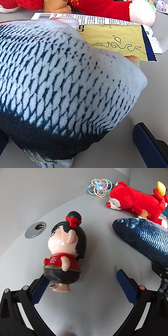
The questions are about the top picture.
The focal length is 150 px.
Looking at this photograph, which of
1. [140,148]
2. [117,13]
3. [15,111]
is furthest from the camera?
[117,13]

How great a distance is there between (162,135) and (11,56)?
0.452 ft

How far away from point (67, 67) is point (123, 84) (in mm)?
35

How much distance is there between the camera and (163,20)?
24.2cm

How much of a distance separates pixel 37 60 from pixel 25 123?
0.118 ft

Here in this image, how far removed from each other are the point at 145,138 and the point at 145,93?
0.058 m

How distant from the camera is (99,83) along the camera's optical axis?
84 millimetres

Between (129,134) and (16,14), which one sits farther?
(16,14)

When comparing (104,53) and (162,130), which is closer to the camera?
(104,53)

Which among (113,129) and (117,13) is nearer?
(113,129)

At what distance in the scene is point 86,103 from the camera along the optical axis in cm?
8.1

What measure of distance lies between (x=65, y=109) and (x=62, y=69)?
0.022m

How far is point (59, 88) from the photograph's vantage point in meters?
0.079

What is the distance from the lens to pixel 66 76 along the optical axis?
8.1 centimetres

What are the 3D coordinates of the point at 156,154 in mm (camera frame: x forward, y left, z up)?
(77, -45, -42)

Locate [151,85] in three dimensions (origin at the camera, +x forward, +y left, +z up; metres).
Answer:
(0.149, -0.071, -0.002)

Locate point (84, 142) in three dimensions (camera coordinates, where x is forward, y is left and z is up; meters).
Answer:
(0.086, -0.001, -0.035)

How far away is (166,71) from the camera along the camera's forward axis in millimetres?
162

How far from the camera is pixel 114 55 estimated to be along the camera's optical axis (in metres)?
0.097

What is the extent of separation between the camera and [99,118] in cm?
8.6

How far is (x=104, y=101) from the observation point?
0.280ft

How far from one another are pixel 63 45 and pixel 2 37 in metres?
0.049

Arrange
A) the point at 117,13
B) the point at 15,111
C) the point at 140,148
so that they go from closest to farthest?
the point at 15,111 < the point at 140,148 < the point at 117,13
